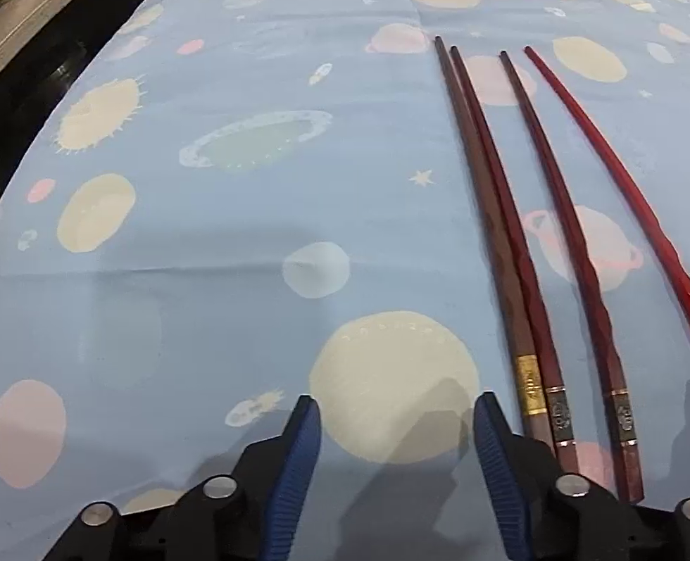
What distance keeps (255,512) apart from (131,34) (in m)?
0.368

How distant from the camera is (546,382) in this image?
12.7cm

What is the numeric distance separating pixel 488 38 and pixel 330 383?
230 mm

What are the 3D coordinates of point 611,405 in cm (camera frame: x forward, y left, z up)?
(12.1, -8.8, -4.2)

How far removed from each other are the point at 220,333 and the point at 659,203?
20.0 cm

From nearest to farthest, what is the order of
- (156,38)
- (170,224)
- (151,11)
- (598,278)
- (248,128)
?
(598,278) < (170,224) < (248,128) < (156,38) < (151,11)

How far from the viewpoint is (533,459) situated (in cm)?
8.2

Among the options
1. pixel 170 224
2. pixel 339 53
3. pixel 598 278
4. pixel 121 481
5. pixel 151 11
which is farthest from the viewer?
pixel 151 11

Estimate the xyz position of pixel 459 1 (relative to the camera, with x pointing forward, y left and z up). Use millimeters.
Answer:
(262, -78, 206)

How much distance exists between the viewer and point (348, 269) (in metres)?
0.159

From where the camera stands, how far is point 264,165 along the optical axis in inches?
7.43

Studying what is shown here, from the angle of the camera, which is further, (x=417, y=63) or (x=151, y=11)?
(x=151, y=11)

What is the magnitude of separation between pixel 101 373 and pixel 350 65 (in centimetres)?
19.9

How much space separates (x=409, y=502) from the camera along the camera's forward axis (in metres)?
0.117

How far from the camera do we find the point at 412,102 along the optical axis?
20.3 cm

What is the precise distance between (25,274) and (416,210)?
0.191 meters

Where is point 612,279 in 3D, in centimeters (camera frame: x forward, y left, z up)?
(14.6, -10.4, 0.1)

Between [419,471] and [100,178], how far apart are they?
205mm

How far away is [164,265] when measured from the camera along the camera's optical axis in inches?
6.60

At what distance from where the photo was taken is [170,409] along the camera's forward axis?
13.8cm

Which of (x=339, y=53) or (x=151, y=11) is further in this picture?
(x=151, y=11)

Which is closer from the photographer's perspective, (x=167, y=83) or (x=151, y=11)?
(x=167, y=83)

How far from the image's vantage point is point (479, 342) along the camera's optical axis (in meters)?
0.140
